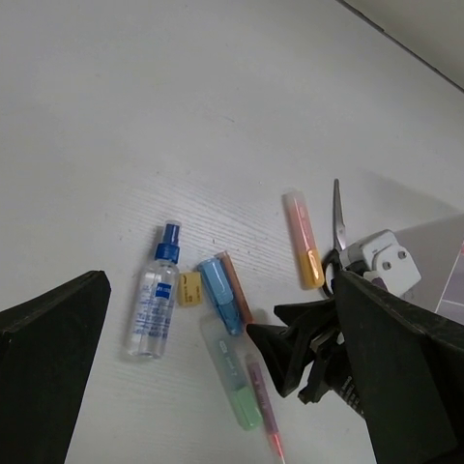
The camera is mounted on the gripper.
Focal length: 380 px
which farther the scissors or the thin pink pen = the scissors
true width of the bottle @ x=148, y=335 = 3.4 centimeters
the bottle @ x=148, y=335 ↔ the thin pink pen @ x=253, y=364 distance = 12.5 centimeters
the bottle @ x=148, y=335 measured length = 12.9 centimeters
